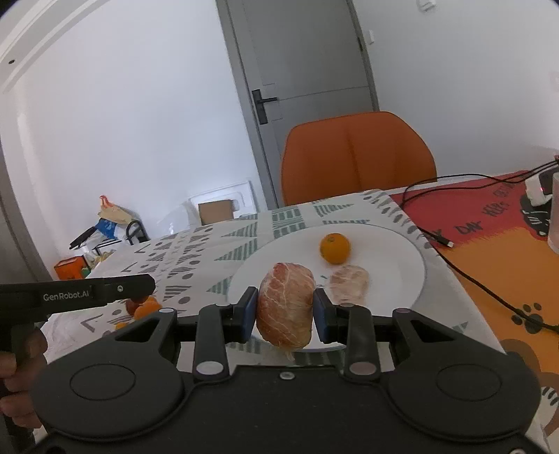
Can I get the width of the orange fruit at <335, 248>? 3.8 cm
